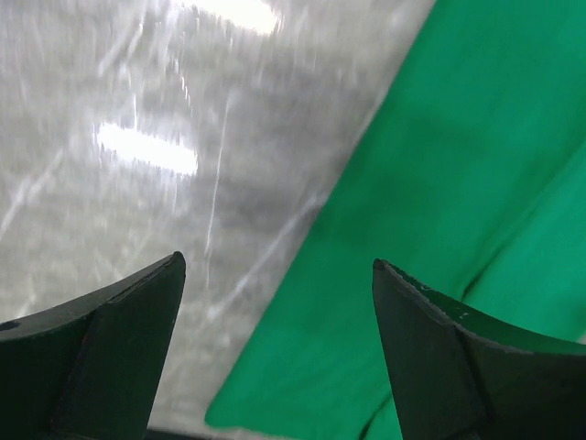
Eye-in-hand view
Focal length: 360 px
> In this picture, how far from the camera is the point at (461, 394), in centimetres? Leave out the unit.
7.1
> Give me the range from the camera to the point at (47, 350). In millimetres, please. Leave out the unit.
67
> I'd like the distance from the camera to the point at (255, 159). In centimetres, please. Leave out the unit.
20.4
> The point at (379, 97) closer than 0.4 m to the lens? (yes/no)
Yes.
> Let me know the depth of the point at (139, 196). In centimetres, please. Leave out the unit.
20.7
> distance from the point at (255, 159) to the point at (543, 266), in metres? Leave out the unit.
0.212
